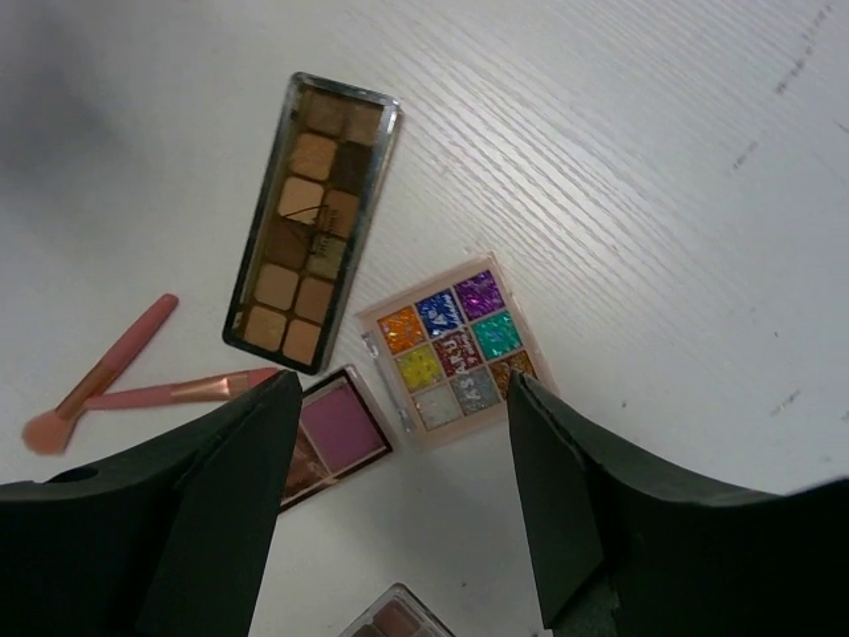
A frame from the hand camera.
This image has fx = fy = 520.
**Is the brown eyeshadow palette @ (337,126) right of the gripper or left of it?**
Hmm, left.

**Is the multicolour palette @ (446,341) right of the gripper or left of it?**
Hmm, right.

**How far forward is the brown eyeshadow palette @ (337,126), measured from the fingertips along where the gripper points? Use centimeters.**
The brown eyeshadow palette @ (337,126) is 13.5 centimeters ahead.

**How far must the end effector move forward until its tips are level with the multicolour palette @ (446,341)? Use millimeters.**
60 millimeters in the pointing direction.

